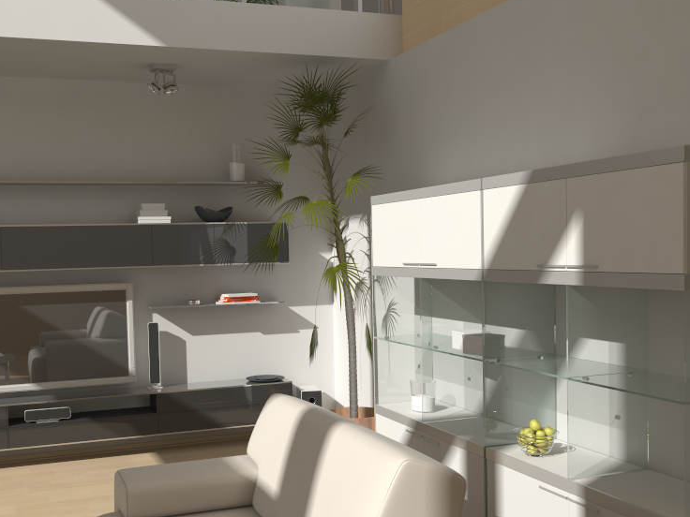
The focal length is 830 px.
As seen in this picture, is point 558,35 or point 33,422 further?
point 33,422

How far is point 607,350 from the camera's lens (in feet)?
11.2

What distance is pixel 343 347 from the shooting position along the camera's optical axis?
6485 mm

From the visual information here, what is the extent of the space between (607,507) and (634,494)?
113 mm

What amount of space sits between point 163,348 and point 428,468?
13.3ft

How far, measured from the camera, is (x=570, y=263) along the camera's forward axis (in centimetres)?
332

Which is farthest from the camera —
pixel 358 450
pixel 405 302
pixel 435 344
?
pixel 405 302

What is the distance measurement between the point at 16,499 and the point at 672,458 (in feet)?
11.9

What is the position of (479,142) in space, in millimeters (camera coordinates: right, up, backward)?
(735, 633, -4646)

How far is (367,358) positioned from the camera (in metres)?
6.08

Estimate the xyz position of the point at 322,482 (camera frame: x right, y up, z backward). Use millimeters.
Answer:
(-72, -732, -2684)

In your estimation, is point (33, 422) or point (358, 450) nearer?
point (358, 450)

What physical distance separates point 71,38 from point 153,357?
231 centimetres

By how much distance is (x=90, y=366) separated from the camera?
5.83 m

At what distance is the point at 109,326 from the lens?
5.89 metres

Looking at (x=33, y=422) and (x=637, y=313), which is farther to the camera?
(x=33, y=422)

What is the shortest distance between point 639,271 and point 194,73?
149 inches

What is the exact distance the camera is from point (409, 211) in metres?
4.56

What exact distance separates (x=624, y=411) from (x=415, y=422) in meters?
1.35

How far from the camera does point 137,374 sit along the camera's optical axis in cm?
605

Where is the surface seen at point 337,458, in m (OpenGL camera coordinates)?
(-0.03, -0.65, -2.67)

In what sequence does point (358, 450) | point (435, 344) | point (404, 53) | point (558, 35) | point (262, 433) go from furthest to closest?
point (404, 53) > point (435, 344) > point (558, 35) > point (262, 433) > point (358, 450)

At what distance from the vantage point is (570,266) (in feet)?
10.8
